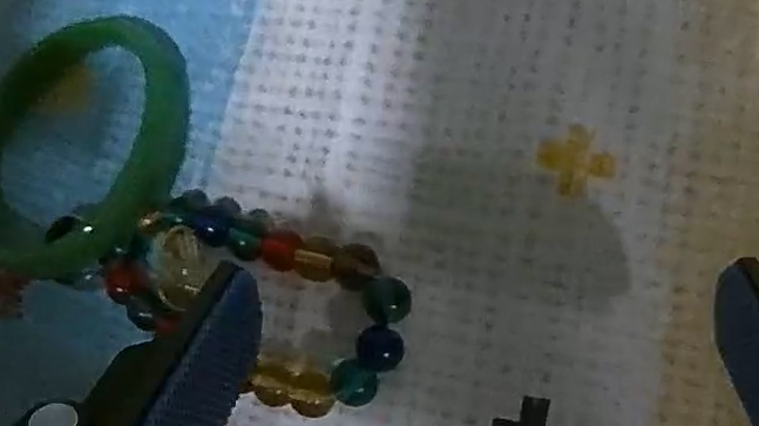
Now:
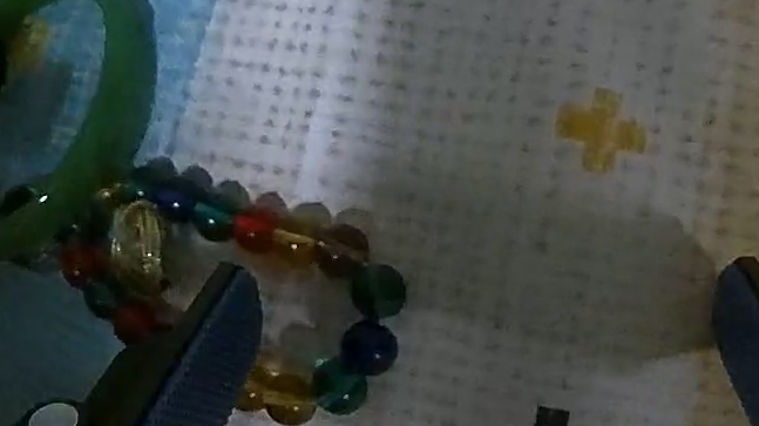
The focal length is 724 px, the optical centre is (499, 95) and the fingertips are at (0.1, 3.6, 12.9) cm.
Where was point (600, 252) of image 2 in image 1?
[577, 265]
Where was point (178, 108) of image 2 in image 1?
[211, 146]
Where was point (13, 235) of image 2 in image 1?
[58, 257]
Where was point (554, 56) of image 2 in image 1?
[536, 99]
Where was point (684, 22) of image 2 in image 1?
[648, 67]
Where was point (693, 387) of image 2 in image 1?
[659, 380]
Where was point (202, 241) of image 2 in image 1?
[233, 261]
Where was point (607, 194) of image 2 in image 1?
[581, 215]
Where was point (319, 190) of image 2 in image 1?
[335, 216]
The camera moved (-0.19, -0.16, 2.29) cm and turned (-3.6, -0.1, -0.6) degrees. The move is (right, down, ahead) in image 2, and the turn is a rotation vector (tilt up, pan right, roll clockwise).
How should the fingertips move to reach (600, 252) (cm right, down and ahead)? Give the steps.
Same point in image 1: (577, 265)
Lens distortion: small
With the camera's turn undone = (577, 265) rotated by (3.6, 0.1, 0.6) degrees = (576, 218)
Shift in y = 218 - 252 = -34 px
Pixels from centre = 218 - 95 = 123 px
Depth = (focal length * move down - pixels from centre * move ahead) / shift = (724 * (-0.16) - 123 * 2.29) / (-34) = (-115.84 - 281.67) / (-34) = -397.51 / (-34) = 11.7 cm
Right of the camera = (x - centre x) * depth / focal length = (600 - 499) * 11.7 / 724 = 1.6 cm
Down from the camera = (y - centre y) * depth / focal length = (252 - 95) * 11.7 / 724 = 2.5 cm
From the fingertips = (right, down, depth) - fingertips = (1.6, 2.5, 11.7) - (0.1, 3.6, 12.9) = (1.5, -1.1, -1.2) cm
Is that point where the fingertips would close? maybe
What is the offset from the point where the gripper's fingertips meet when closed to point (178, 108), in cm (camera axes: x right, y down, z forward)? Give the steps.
Same point in image 1: (211, 146)
Lens distortion: too large to triangulate
Depth: about 13.8 cm
Right of the camera: about -6.6 cm
Down from the camera: about 0.3 cm
From the fingertips = (right, down, depth) - fingertips = (-6.6, 0.3, 13.8) - (0.1, 3.6, 12.9) = (-6.7, -3.3, 0.9) cm
Is that point where the fingertips would close? no
